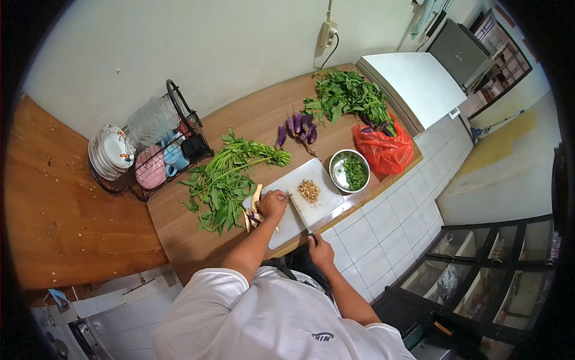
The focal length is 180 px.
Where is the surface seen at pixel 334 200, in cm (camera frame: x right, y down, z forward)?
(20.3, 4.7, 75.7)

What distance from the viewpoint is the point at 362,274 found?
1429mm

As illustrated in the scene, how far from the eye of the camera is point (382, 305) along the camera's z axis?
1.101 meters

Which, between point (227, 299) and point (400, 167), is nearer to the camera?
point (227, 299)

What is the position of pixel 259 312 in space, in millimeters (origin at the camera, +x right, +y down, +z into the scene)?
(-43, 202, 250)

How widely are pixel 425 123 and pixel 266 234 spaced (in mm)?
983

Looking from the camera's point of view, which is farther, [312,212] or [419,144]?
[419,144]

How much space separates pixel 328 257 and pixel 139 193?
0.847 meters

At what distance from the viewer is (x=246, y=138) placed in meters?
0.793

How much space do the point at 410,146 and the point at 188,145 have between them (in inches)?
36.82

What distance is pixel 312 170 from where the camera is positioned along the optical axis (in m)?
0.768

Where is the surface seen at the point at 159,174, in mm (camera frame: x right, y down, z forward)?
(-544, -61, 656)

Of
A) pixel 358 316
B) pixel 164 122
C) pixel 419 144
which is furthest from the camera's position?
pixel 419 144

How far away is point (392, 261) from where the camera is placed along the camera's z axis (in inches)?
56.03

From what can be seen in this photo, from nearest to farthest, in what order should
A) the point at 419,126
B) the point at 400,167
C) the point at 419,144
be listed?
the point at 400,167
the point at 419,126
the point at 419,144

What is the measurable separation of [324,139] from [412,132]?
0.578m

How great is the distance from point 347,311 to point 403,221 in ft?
4.946

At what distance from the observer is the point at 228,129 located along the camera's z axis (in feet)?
2.599

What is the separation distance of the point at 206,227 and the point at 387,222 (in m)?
1.500

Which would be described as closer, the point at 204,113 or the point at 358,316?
the point at 358,316

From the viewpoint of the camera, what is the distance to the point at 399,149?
67.6cm

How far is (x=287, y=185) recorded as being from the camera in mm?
749

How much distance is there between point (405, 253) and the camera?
1.449m
